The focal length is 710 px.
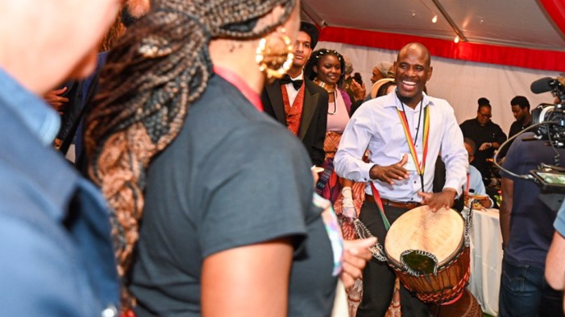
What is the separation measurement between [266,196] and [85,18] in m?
0.62

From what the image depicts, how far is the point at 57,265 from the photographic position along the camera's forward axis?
56cm

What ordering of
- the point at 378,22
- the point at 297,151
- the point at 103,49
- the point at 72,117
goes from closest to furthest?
the point at 297,151 < the point at 72,117 < the point at 103,49 < the point at 378,22

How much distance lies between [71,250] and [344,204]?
4.02 metres

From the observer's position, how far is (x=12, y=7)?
708mm

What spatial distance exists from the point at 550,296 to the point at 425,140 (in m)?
1.19

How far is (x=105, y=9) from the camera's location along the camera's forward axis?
84 centimetres

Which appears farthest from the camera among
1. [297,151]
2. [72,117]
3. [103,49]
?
[103,49]

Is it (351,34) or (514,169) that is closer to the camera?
(514,169)

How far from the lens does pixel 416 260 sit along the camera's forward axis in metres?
3.91

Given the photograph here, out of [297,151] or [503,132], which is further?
[503,132]

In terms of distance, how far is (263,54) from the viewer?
163 centimetres

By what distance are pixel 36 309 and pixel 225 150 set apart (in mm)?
871

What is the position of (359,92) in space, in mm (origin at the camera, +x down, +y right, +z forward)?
(-802, 930, 8700)

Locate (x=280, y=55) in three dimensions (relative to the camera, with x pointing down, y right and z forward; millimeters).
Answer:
(-242, -6, 1652)

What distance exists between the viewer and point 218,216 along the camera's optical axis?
1.36m

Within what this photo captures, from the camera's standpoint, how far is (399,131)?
4561mm

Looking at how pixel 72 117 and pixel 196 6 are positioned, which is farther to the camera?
pixel 72 117

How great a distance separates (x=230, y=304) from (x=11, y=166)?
2.60ft

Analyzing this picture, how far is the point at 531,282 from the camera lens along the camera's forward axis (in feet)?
13.1

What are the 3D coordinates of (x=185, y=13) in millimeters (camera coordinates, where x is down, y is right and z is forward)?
(-310, -206, 1495)

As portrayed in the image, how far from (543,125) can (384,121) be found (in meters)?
1.69

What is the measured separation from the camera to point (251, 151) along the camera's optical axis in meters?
1.38
